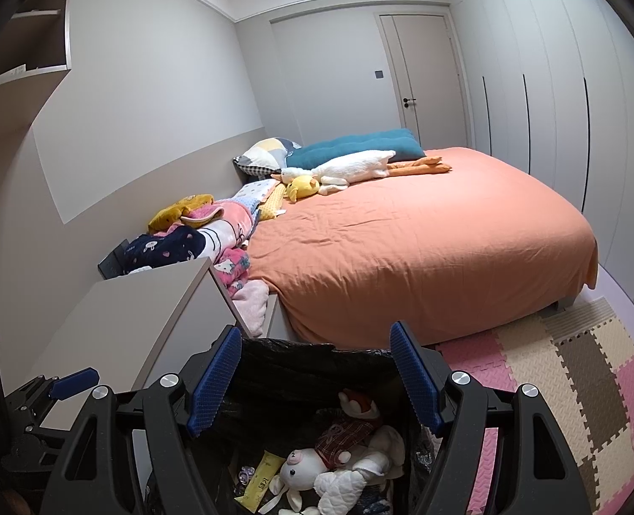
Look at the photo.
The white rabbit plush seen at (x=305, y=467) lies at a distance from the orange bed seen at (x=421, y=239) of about 82.7 cm.
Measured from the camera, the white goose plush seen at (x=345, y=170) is 155.1 cm away.
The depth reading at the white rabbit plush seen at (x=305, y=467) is 30.9 cm.
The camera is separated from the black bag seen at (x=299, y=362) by 36.1 cm.
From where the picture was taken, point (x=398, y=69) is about 225.3 cm away.
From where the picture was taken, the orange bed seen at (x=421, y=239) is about 91.1 cm away.
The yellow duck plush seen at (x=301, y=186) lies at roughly 151.4 cm from the camera.
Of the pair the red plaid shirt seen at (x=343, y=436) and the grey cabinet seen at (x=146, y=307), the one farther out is the grey cabinet.
